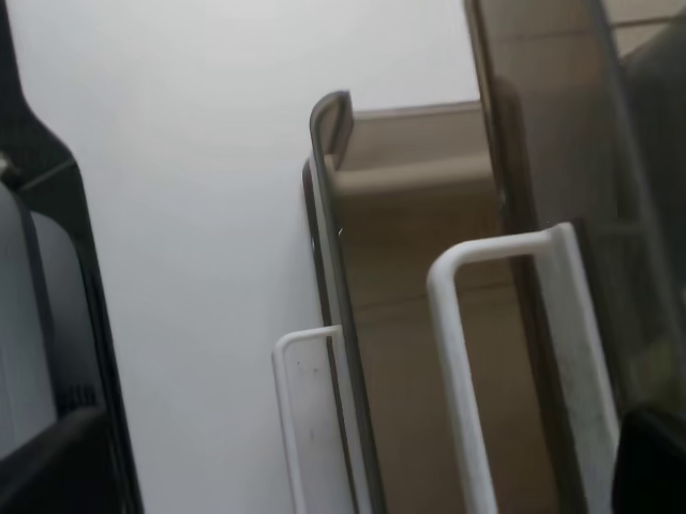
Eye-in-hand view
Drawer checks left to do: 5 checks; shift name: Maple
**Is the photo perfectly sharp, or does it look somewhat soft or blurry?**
Somewhat soft and blurry

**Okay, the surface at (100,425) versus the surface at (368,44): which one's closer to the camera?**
the surface at (100,425)

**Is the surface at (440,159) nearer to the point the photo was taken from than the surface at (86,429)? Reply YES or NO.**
NO

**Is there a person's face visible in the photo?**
No, there isn't.

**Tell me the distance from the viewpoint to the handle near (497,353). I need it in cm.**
about 39.2 cm

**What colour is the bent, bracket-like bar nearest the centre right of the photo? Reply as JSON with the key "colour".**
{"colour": "white"}

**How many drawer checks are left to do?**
5 checks

